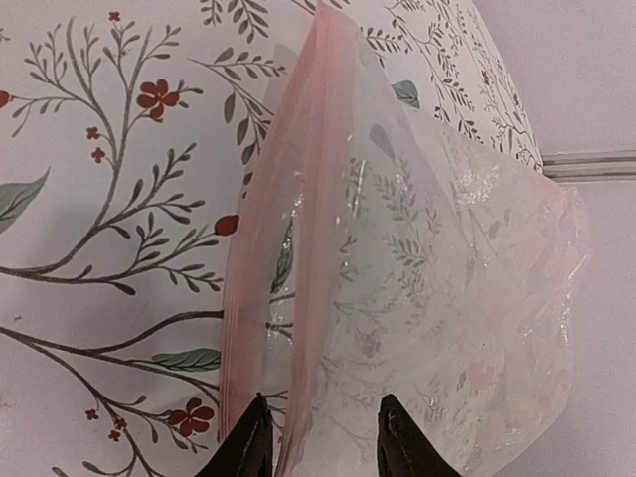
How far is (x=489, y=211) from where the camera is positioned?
240 mm

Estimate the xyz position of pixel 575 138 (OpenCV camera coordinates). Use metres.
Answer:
(0.348, -0.132, 0.355)

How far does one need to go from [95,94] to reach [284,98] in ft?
0.225

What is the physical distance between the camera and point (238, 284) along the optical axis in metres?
0.112

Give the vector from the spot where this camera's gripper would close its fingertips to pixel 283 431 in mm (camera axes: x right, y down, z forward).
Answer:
(-16, 29, 31)

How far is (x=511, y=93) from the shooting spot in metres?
0.304

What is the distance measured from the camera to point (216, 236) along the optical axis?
10.6 cm

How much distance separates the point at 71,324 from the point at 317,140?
109mm

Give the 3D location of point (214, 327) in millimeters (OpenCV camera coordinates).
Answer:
(-35, 30, 106)

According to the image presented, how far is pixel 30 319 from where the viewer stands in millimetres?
68

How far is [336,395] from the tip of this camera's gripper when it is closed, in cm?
5.3

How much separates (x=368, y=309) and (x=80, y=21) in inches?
6.36

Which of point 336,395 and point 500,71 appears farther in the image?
point 500,71

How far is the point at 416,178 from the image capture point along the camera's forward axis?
178 millimetres

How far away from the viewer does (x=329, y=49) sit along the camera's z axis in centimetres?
13.4

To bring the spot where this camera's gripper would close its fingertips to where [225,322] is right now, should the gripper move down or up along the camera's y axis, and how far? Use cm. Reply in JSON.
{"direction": "up", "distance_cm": 2.3}

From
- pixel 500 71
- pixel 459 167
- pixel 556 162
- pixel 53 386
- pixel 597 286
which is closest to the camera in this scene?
pixel 53 386

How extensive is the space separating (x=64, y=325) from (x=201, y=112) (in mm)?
78

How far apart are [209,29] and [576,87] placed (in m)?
0.406

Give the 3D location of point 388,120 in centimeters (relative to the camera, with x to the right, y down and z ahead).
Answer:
(3.4, -5.8, 16.0)

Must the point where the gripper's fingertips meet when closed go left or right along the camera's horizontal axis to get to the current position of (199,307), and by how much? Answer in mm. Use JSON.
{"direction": "left", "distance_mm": 40}

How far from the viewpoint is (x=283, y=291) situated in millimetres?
124

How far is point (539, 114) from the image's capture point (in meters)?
0.357

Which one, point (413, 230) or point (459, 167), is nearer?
point (413, 230)

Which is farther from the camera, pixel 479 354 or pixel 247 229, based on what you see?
pixel 479 354

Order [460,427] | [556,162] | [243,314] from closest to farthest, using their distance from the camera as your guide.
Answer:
[243,314] < [460,427] < [556,162]

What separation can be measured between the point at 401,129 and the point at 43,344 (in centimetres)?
17.8
